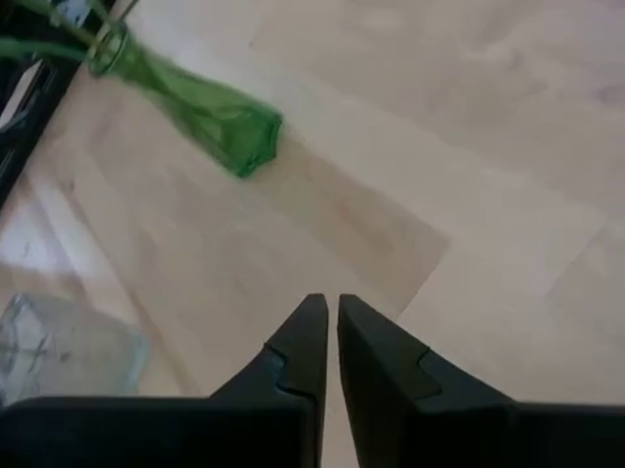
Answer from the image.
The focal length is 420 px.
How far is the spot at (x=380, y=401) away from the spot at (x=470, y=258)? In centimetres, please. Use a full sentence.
As the crow flies, the spot at (x=380, y=401) to the spot at (x=470, y=258) is 16.9 cm.

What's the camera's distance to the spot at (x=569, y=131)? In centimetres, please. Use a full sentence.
The distance between the lens and the spot at (x=569, y=131) is 21.4 cm.

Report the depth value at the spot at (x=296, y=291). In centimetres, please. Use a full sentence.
The range from the camera to the spot at (x=296, y=291) is 27.7 cm.

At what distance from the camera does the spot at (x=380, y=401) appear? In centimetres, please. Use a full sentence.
The range from the camera to the spot at (x=380, y=401) is 7.1 cm.

